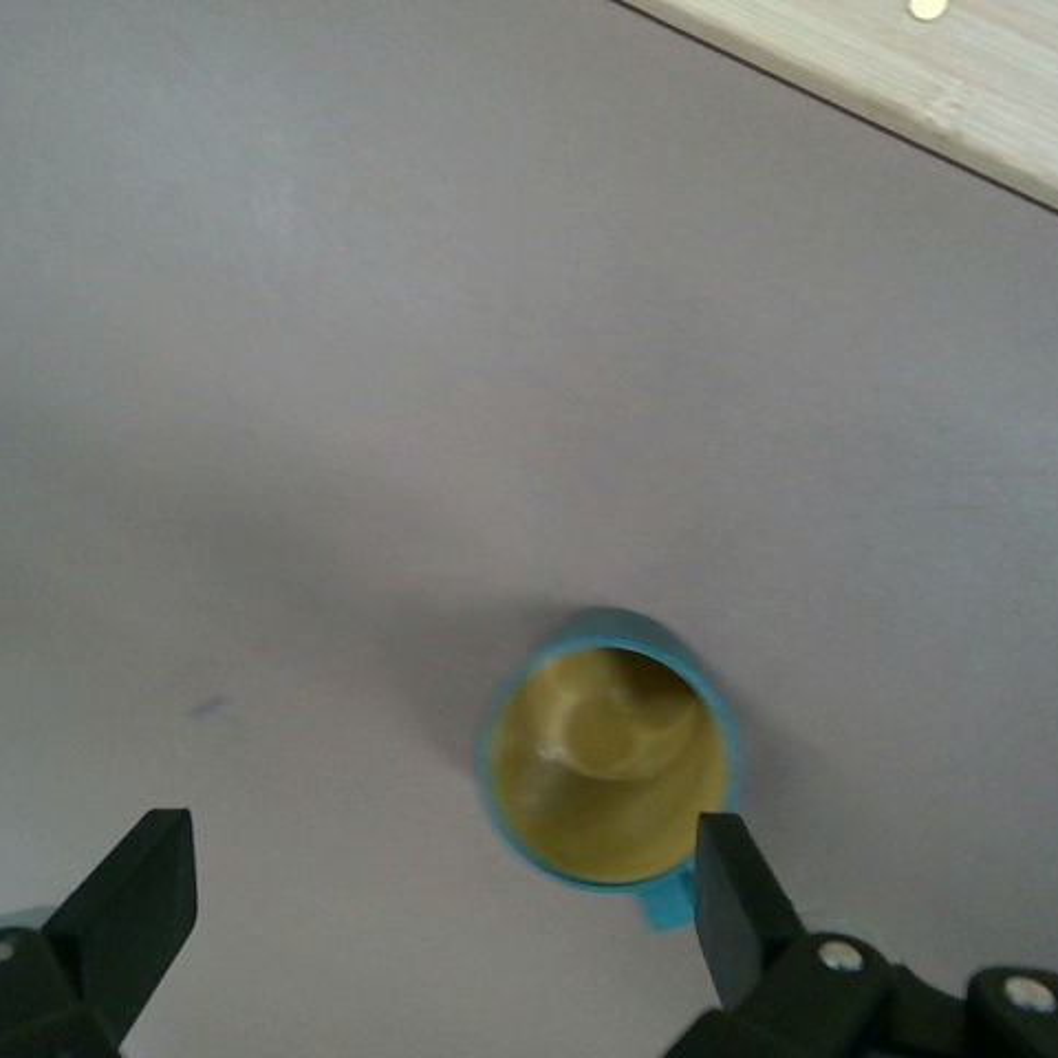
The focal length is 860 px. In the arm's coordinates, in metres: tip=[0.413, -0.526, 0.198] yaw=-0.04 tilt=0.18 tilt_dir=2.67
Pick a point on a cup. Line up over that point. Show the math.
Cup: pixel (607, 752)
Spot straight below the gripper: (552, 678)
Error right in the picture ≈ 0.022 m
Error up in the picture ≈ -0.031 m
Picture right, in the arm's axes = (cos(yaw), sin(yaw)) = (cos(-0.04), sin(-0.04)) = (0.999, -0.040)
Picture up, in the arm's axes = (-sin(yaw), cos(yaw)) = (0.040, 0.999)
Move = error right × picture right + error up × picture up = 0.022 × (0.999, -0.040) + (-0.031) × (0.040, 0.999) = (0.021, -0.032) m
New position = tip + move = (0.413, -0.526) + (0.021, -0.032) = (0.434, -0.558) m
Length of the move = √(0.021² + (-0.032)²) = 0.038 m
Lined up before moving (within 0.02 m)? 0.038 ≥ 0.02, so no
